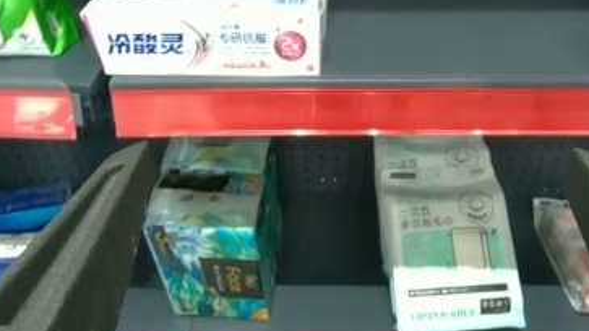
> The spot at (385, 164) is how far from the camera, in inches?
30.5
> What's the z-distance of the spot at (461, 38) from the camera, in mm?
501
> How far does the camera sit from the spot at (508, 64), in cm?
45.9
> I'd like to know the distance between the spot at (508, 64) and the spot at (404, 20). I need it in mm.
120
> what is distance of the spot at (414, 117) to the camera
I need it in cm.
44.9
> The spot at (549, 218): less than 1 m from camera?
yes
